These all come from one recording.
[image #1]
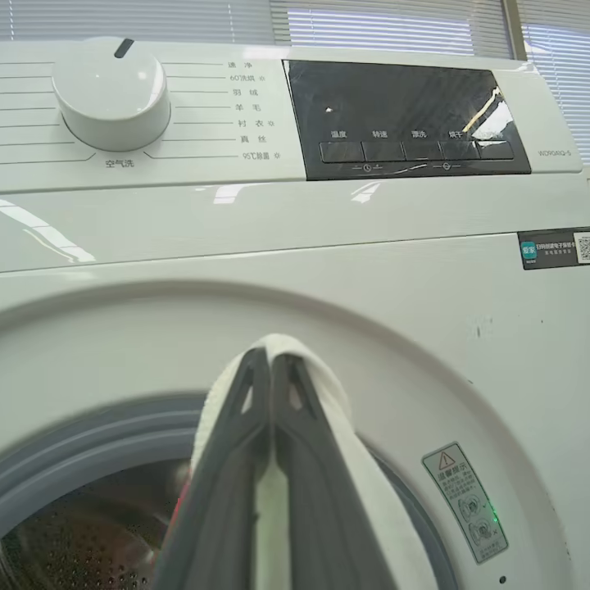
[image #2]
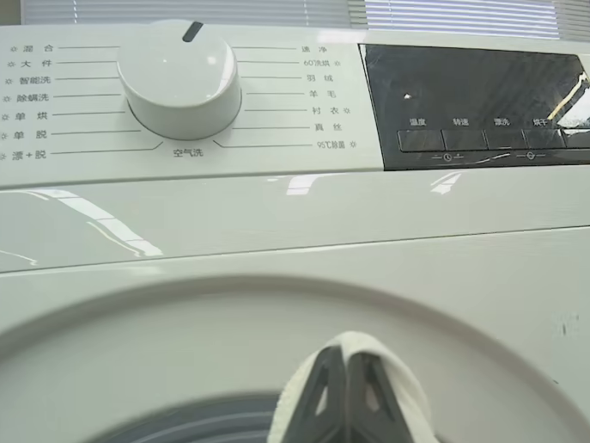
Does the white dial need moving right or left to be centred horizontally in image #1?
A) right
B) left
A
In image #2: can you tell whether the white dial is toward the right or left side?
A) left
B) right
A
